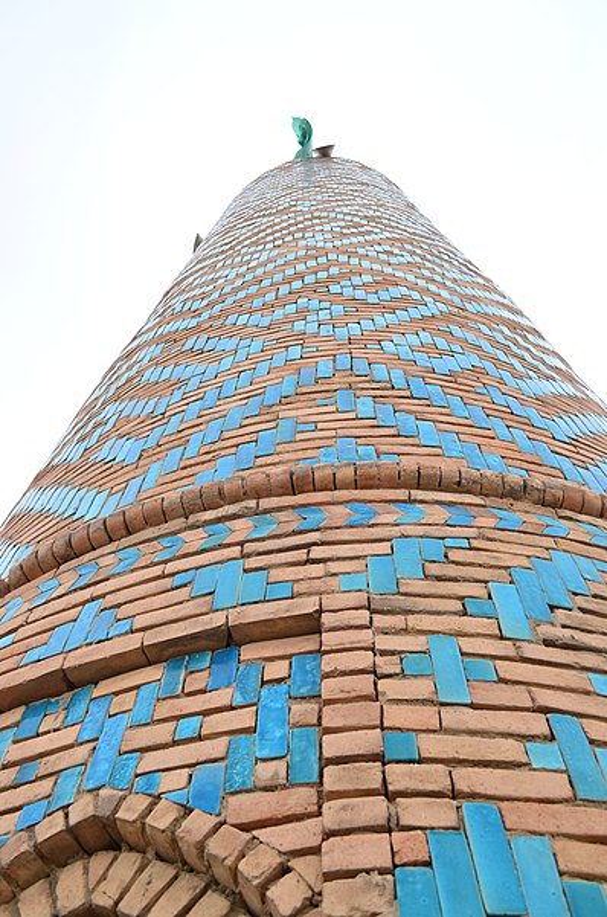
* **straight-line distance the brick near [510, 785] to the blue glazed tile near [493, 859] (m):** 0.18
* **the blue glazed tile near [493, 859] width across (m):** 0.06
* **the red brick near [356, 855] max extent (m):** 0.12
